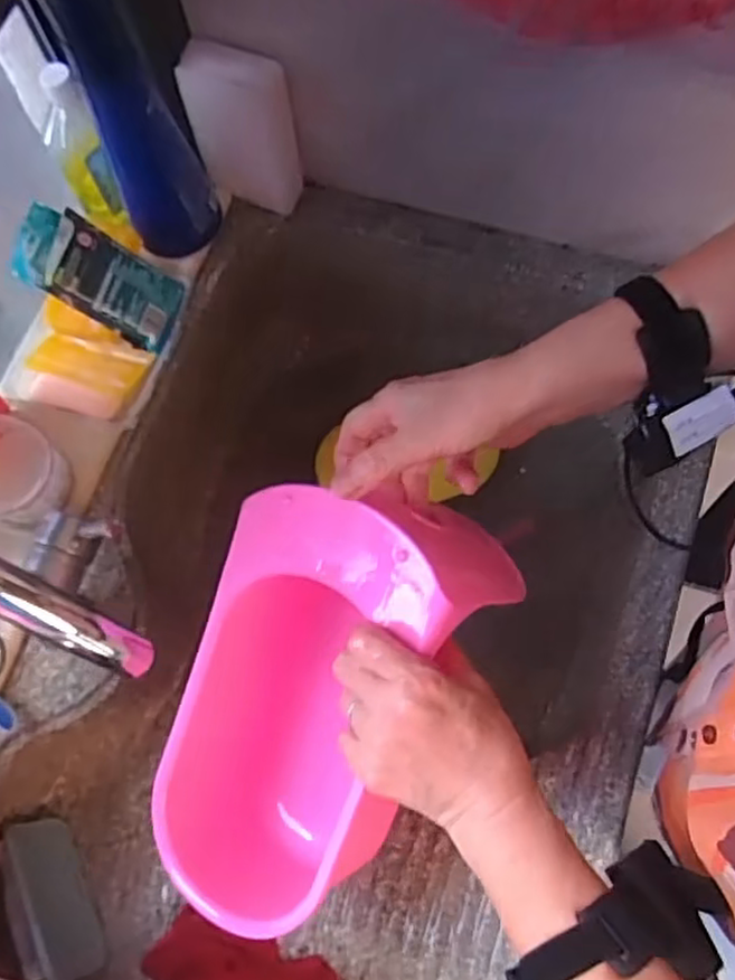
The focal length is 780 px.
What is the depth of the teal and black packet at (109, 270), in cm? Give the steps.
Edges: (20, 229), (178, 321)
Actual size ~ 16.5 cm
Size in pixels = sqrt((178 - 20)**2 + (321 - 229)**2) = 183 px
Depth = focal length * actual size / size in pixels = 780 * 16.5 / 183 = 70.3 cm
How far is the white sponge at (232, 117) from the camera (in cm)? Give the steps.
Edges: (225, 45), (255, 206)
Actual size ~ 15.6 cm
Size in pixels = sqrt((255 - 225)**2 + (206 - 45)**2) = 164 px
Depth = focal length * actual size / size in pixels = 780 * 15.6 / 164 = 74.2 cm
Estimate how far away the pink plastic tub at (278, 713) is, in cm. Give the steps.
Edges: (441, 505), (205, 920)
Actual size ~ 32.2 cm
Size in pixels = sqrt((441 - 205)**2 + (920 - 505)**2) = 477 px
Depth = focal length * actual size / size in pixels = 780 * 32.2 / 477 = 52.7 cm
